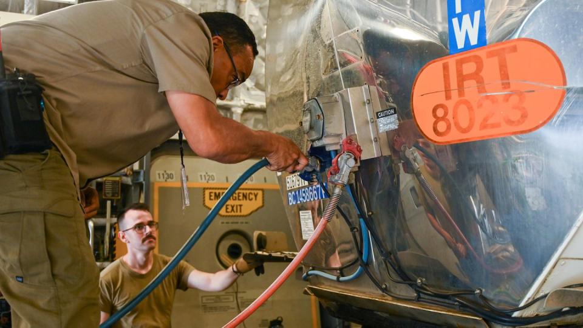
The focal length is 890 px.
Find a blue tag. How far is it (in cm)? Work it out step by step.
Pixel: (306, 195)
Edge pixels: (287, 198), (323, 191)
Size in the image = √((323 − 287)² + (198 − 191)²) = 37 px
True size ≈ 10.4 cm
Distance from the camera = focal length × true size ÷ size in the image = 890 × 10.4 ÷ 37 = 250.2 cm
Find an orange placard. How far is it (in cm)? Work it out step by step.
Pixel: (489, 92)
Edge pixels: (413, 110), (564, 73)
Size in the image = √((564 − 413)² + (110 − 73)²) = 155 px
True size ≈ 32.8 cm
Distance from the camera = focal length × true size ÷ size in the image = 890 × 32.8 ÷ 155 = 188.3 cm
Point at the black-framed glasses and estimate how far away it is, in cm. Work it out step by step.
Pixel: (234, 67)
Edge pixels: (216, 31), (237, 85)
Size in the image = √((237 − 216)² + (85 − 31)²) = 58 px
True size ≈ 14.7 cm
Distance from the camera = focal length × true size ÷ size in the image = 890 × 14.7 ÷ 58 = 225.6 cm
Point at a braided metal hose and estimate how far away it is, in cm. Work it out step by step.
Pixel: (333, 203)
Edge pixels: (325, 219), (340, 184)
Size in the image = √((340 − 325)² + (219 − 184)²) = 38 px
True size ≈ 9.0 cm
Distance from the camera = focal length × true size ÷ size in the image = 890 × 9.0 ÷ 38 = 210.8 cm
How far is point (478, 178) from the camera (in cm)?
194.1
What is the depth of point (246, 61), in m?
2.254
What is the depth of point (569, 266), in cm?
182.2
